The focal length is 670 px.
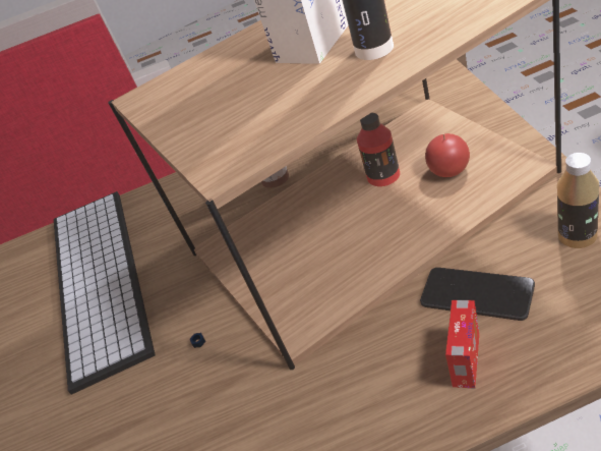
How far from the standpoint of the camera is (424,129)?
3.888 feet

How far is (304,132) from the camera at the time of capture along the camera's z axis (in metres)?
0.753

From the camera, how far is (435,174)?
107.1 centimetres

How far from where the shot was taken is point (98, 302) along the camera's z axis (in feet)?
3.571

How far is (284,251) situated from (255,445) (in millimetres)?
321

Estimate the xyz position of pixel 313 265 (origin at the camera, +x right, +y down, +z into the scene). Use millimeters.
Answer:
(20, 60, 1019)

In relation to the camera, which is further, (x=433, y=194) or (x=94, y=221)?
(x=94, y=221)

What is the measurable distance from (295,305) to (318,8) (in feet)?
1.343

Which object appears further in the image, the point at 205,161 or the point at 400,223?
the point at 400,223

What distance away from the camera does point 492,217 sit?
3.270 feet

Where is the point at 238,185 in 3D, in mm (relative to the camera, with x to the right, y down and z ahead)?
(-66, -42, 719)

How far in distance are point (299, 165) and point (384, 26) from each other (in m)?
0.458

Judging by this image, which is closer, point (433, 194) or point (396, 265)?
point (396, 265)

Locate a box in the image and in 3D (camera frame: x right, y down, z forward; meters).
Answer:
(463, 344), at (0.190, 0.139, 0.774)

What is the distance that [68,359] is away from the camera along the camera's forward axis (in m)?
1.019

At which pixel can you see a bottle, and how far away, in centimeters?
[578, 203], 86.0 centimeters

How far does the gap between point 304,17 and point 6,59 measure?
1.543 metres

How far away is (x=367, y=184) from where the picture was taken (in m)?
1.120

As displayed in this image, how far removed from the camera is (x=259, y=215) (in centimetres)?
114.0

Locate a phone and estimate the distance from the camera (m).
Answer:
[482, 289], 0.902 m
